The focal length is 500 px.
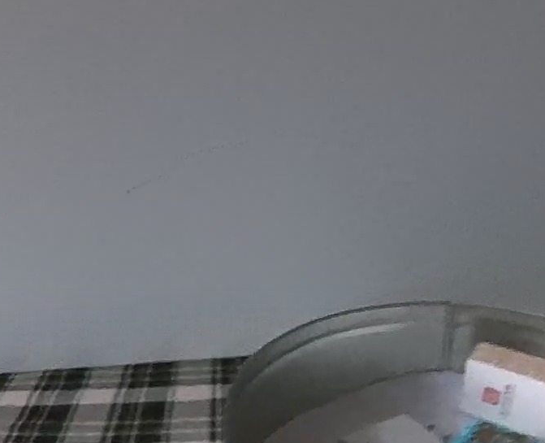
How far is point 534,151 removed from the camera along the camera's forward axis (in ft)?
1.271

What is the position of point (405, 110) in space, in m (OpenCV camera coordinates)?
(0.101, -0.089, 0.368)

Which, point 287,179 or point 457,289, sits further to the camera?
point 457,289

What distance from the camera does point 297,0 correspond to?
343mm

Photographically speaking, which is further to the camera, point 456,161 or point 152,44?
point 456,161

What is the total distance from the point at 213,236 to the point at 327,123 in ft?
0.392

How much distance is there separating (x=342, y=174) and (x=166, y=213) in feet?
0.438

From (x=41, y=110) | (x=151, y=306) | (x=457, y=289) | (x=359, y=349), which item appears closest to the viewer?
(x=359, y=349)

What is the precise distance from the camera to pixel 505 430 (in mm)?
216

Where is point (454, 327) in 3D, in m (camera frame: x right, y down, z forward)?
(0.123, 0.065, 0.314)

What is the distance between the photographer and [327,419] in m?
0.276

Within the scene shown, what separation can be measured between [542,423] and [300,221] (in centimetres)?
22.1

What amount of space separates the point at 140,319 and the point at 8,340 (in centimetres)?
11.6

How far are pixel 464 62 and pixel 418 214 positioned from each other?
0.131 m

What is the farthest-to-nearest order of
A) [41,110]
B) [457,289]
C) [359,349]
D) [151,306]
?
1. [457,289]
2. [151,306]
3. [41,110]
4. [359,349]

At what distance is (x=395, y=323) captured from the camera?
0.309 meters

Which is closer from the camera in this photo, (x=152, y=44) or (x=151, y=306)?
(x=152, y=44)

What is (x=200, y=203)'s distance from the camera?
1.197 ft

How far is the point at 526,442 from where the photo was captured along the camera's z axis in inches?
8.06

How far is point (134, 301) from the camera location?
0.371 m

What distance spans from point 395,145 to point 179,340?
0.751ft

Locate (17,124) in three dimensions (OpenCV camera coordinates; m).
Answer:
(-0.186, -0.083, 0.337)

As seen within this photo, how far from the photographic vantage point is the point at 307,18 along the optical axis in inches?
13.64
